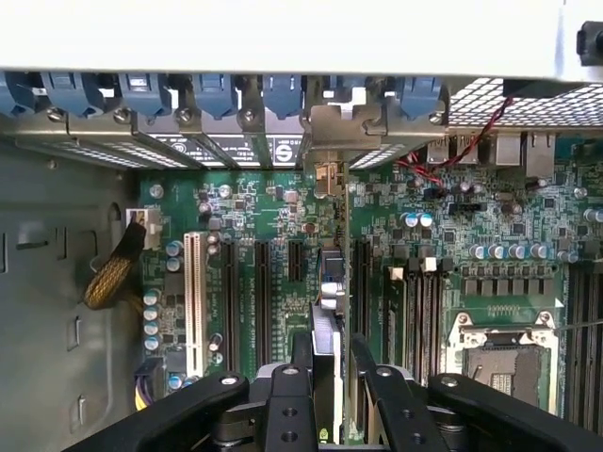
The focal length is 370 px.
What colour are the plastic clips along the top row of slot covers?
Blue

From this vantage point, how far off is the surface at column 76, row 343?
roughly 171 mm

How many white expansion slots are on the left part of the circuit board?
One

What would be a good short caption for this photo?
Robot gripper inside an open computer case

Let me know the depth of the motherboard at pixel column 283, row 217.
roughly 230 mm

